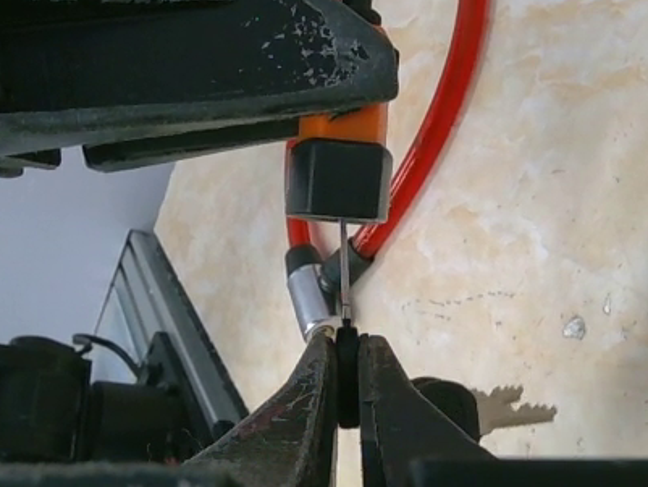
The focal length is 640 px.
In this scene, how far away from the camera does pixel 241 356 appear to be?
43.8cm

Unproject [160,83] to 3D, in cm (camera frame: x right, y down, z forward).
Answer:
(-3.0, -3.0, 12.2)

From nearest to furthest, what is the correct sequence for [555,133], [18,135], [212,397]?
1. [18,135]
2. [555,133]
3. [212,397]

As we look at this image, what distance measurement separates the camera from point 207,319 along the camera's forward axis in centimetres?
50.3

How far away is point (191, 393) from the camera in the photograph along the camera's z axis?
0.483 m

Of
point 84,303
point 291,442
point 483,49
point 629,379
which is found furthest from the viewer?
point 84,303

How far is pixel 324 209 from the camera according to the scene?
0.134 m

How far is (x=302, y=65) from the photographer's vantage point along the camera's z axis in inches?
4.92

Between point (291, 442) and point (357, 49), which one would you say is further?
point (357, 49)

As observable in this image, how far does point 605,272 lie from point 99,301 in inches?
26.39

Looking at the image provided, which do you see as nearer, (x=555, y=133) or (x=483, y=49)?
(x=555, y=133)

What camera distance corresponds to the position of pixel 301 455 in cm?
7.9

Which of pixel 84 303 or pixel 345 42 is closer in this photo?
pixel 345 42

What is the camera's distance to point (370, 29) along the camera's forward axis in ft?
0.416

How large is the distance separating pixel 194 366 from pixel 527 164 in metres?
0.337

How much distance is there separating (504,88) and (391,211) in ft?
0.262

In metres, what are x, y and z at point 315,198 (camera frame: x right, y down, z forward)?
(-0.002, -0.009, 0.133)

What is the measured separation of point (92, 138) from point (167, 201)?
55.8 centimetres

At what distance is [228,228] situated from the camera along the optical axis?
50.8 cm

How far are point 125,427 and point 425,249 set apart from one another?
0.272 meters

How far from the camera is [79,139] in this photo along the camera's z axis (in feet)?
0.383

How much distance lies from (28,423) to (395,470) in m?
0.392

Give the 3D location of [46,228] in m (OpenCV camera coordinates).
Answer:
(-0.302, -0.016, 0.713)
